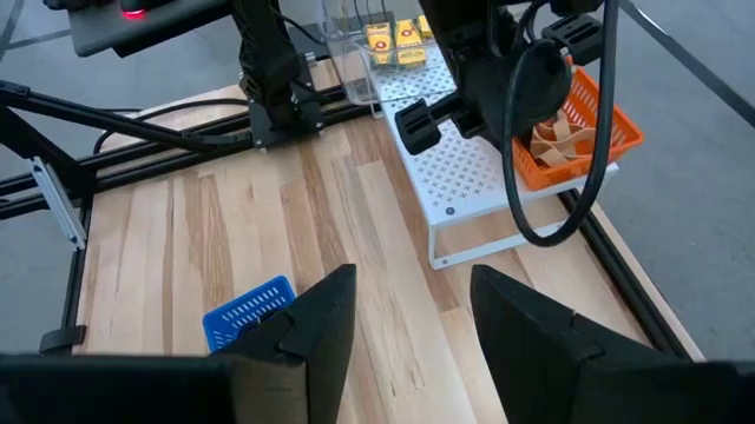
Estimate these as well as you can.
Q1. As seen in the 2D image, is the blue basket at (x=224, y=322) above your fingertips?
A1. Nope.

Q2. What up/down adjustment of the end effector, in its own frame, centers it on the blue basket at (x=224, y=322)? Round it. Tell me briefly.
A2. It's 0.24 m down in the gripper's frame.

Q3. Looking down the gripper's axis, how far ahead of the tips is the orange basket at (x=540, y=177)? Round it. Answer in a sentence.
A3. To be level with the orange basket at (x=540, y=177), the gripper must still advance 0.28 m.

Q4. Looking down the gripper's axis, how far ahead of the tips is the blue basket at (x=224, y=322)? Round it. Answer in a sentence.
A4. To be level with the blue basket at (x=224, y=322), the gripper must still advance 0.31 m.

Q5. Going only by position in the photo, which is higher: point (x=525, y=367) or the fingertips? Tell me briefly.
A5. In the photo, the fingertips appear higher than point (x=525, y=367).

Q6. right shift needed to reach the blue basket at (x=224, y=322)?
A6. nope

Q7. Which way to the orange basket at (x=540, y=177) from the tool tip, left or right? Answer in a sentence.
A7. To grasp the orange basket at (x=540, y=177), the jaws have to slide right.

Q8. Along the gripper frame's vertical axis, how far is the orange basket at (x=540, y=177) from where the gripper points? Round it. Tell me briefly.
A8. You'd move 0.04 m down.

